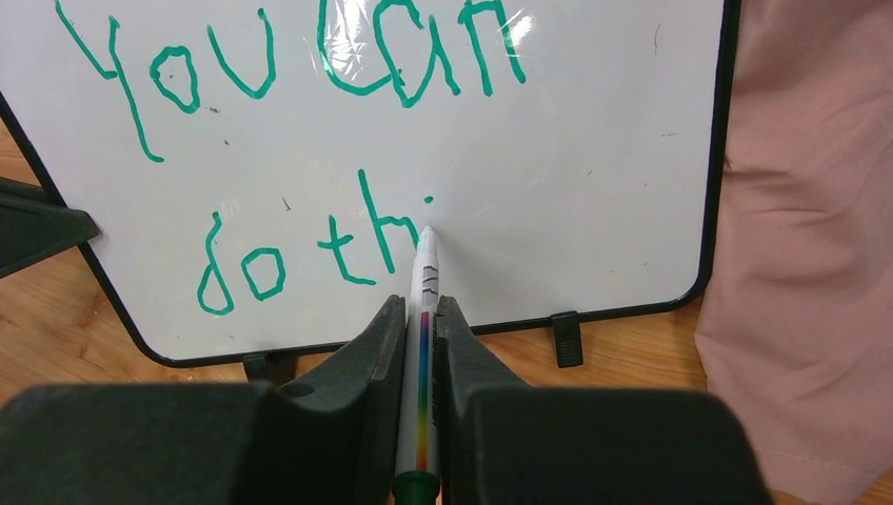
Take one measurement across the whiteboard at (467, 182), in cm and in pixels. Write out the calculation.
Physical size ≈ 29.9 cm
Opposite edges: (43, 182), (717, 182)
Size in pixels = 717 - 43 = 674 px
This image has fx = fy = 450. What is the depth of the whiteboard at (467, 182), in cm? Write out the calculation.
Depth = focal length * physical size / size in pixels = 450 * 29.9 / 674 = 20.0 cm
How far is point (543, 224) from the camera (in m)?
0.203
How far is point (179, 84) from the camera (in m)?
0.184
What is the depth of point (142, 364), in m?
0.276
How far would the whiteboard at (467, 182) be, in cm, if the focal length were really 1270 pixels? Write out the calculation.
Depth = focal length * physical size / size in pixels = 1270 * 29.9 / 674 = 56.3 cm
